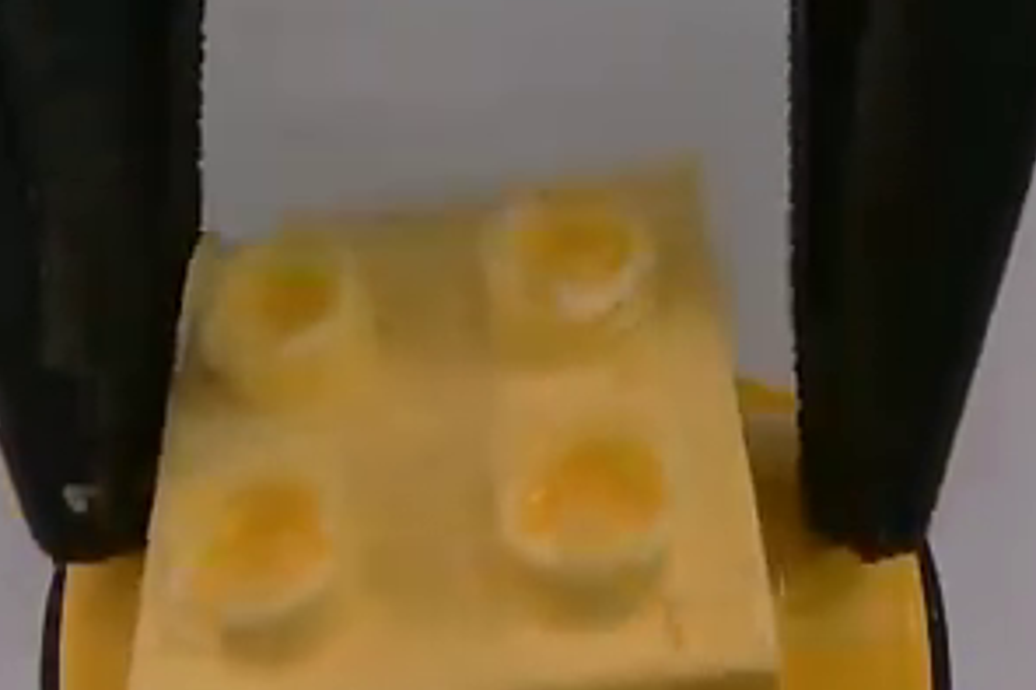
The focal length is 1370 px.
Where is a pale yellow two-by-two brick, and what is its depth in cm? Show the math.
Pixel: (449, 523)
Edge pixels: (149, 574), (751, 484)
Size in pixels = sqrt((751 - 149)^2 + (574 - 484)^2) = 609 px
Real size ≈ 3.2 cm
Depth = focal length * real size / size in pixels = 1370 * 3.2 / 609 = 7.2 cm
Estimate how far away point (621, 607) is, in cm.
6.7
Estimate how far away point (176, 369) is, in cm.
7.8
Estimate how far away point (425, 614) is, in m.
0.069
